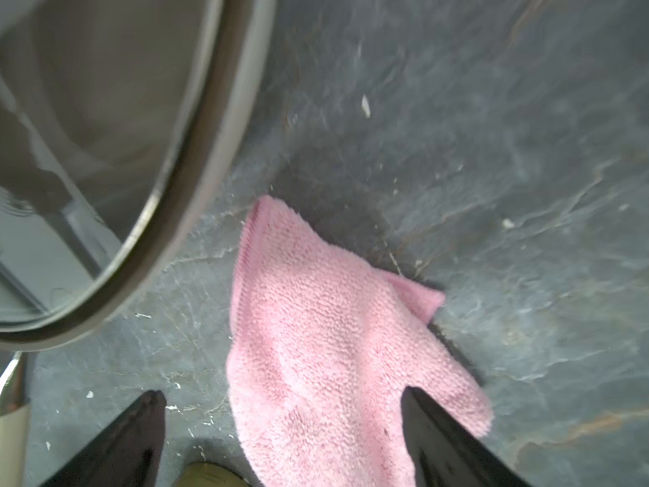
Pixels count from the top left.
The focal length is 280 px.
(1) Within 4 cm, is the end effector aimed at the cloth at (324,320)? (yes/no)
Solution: Yes.
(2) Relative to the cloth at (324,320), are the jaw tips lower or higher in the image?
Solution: Lower.
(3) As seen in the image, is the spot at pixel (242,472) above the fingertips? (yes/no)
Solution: No.
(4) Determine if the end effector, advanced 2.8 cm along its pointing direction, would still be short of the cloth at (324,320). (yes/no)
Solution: Yes.
